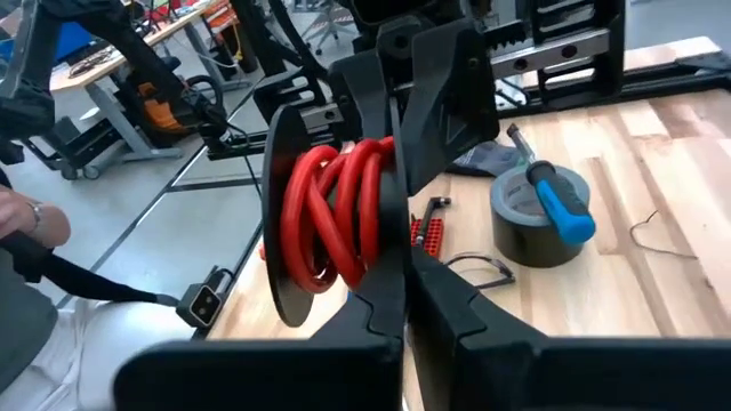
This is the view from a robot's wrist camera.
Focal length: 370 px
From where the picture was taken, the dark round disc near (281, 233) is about 11.4 cm away.
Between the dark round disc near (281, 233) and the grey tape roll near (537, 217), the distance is 34.9 cm.
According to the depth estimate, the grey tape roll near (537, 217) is 39.2 cm from the camera.
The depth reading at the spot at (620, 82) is 16.5 cm.
